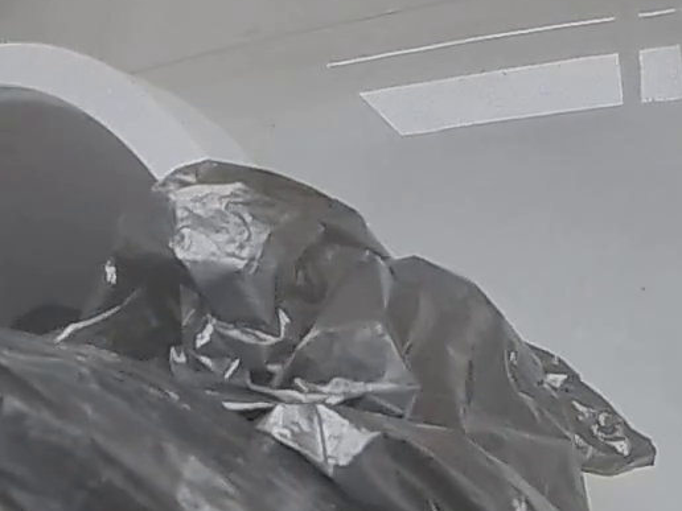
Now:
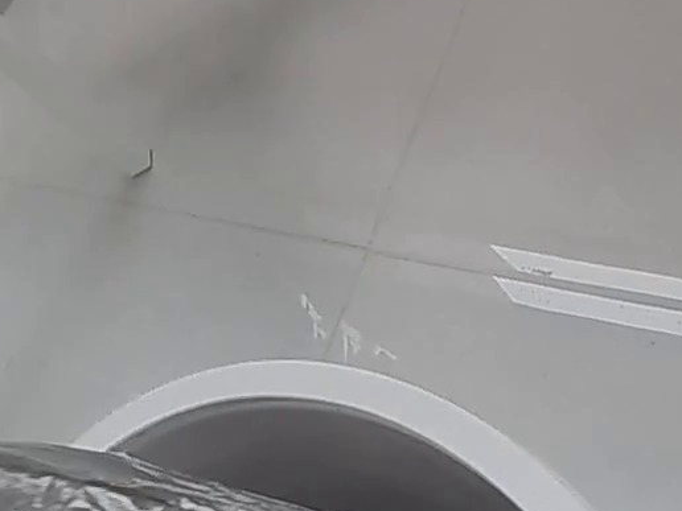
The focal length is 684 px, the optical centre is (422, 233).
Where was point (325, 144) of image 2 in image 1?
[43, 5]
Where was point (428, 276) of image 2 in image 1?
[153, 81]
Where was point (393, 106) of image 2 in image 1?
out of view
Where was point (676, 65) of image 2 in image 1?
out of view
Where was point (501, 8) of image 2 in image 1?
out of view
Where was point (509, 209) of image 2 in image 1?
out of view
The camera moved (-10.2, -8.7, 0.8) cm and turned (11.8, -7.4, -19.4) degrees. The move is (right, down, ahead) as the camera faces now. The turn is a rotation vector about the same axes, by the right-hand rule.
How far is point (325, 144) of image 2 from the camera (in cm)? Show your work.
Match in image 1: (43, 5)
Lens distortion: too large to triangulate
Depth: about 57.2 cm
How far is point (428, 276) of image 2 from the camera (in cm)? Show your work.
Match in image 1: (153, 81)
Lens distortion: too large to triangulate
Depth: about 48.1 cm
